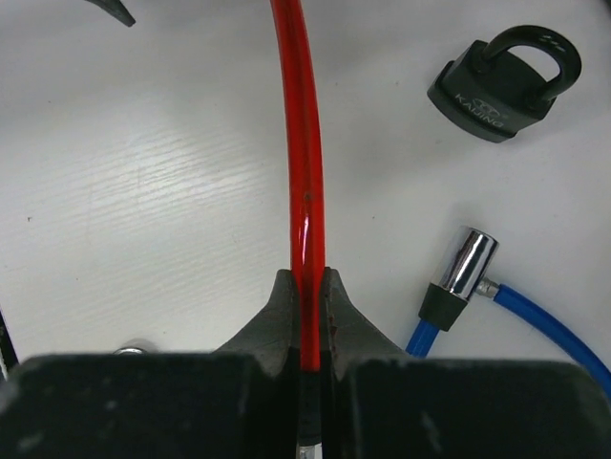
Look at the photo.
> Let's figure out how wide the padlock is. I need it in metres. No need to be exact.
0.05
